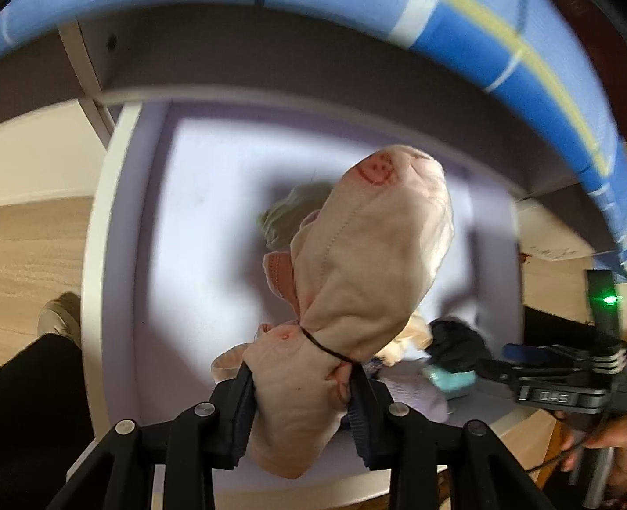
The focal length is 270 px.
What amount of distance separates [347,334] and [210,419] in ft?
0.177

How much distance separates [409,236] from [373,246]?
0.042ft

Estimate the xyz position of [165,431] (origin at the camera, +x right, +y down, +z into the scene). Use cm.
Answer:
(-4.6, 5.4, 6.1)

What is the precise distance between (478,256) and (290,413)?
0.406m

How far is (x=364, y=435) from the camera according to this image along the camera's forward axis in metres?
0.068

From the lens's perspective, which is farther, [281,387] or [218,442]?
[281,387]

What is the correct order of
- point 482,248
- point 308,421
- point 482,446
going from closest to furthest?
point 482,446
point 308,421
point 482,248

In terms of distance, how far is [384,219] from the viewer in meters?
0.089

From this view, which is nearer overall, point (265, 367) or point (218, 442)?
point (218, 442)

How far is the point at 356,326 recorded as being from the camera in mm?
90

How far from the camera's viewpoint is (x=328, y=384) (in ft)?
0.286

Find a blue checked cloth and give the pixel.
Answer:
(504, 45)

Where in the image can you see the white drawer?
(100, 287)

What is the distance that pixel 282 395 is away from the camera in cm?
8.6

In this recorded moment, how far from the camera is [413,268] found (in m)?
0.087

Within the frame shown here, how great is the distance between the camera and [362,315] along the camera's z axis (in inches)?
3.55

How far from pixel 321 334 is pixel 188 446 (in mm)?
58

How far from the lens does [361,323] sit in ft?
0.296

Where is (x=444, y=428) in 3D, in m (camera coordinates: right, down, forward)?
(0.043, 0.054, 0.066)
